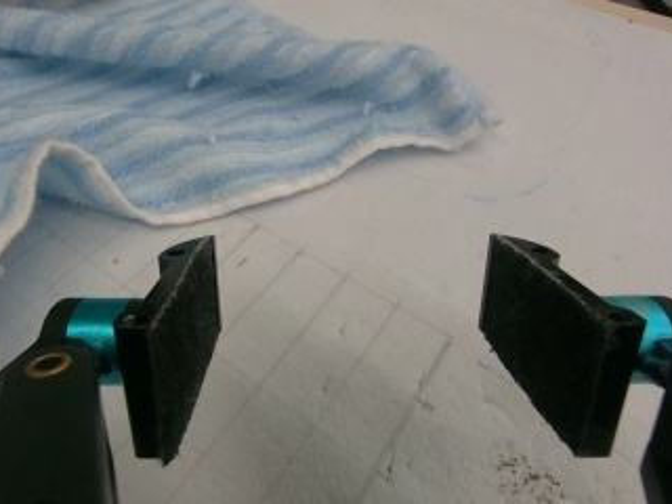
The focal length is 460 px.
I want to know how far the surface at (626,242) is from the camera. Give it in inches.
Around 7.0 inches.

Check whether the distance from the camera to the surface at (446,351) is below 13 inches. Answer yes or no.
Yes.

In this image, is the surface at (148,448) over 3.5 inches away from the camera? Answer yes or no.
No.

